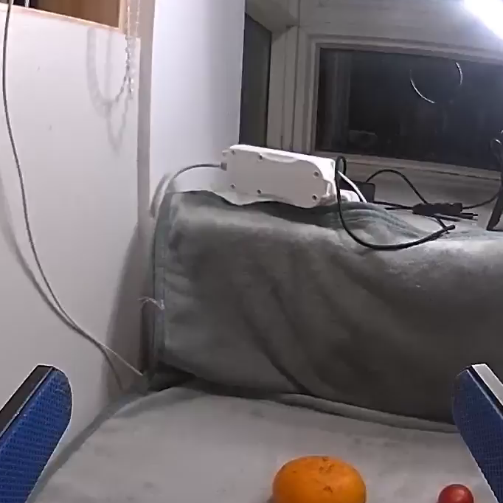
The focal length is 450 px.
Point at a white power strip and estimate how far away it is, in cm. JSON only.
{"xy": [302, 181], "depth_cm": 46.5}
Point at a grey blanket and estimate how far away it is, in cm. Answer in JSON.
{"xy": [273, 304], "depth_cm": 47.0}
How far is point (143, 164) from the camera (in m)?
0.482
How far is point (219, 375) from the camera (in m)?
0.478
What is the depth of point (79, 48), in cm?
35.4
